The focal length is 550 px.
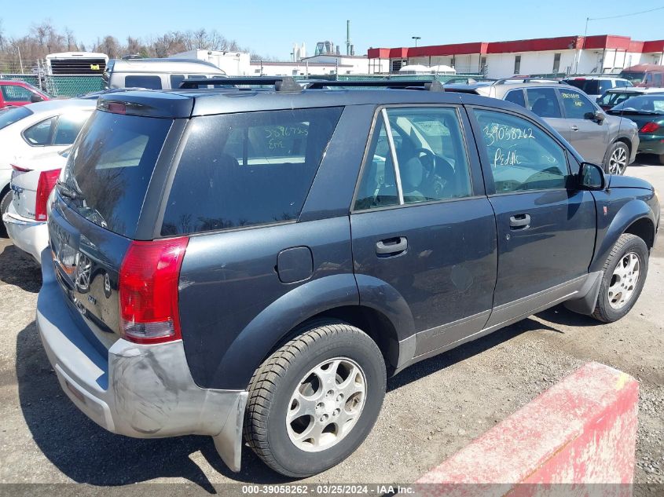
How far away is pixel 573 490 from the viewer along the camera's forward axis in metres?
2.04

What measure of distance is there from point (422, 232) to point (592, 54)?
5168 cm

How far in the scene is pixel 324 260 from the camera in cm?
258

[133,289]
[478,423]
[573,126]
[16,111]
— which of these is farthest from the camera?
[573,126]

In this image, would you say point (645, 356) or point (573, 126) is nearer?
point (645, 356)

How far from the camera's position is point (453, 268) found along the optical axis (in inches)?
123

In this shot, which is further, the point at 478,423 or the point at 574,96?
the point at 574,96

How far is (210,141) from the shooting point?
2391 millimetres

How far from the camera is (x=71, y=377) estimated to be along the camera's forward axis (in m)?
2.53

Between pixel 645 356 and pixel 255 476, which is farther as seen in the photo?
pixel 645 356

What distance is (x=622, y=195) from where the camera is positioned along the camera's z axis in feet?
13.9

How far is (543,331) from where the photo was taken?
4.50m

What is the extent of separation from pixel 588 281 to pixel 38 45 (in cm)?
7007

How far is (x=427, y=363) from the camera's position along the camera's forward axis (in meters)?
3.99

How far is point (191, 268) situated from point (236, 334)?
0.36 m

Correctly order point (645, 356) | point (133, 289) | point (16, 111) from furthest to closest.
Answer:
point (16, 111) → point (645, 356) → point (133, 289)

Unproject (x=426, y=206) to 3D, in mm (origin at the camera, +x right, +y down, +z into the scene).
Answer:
(526, -237, 3066)

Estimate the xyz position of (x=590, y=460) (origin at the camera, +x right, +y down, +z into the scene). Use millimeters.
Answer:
(985, 808, 2094)

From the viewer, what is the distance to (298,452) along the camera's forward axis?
8.77ft

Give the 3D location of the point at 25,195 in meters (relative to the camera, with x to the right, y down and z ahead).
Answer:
(-2.66, -0.46, 4.77)

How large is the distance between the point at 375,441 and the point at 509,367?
133 cm

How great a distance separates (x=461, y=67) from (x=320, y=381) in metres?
54.7

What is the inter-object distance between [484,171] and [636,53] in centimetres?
5589
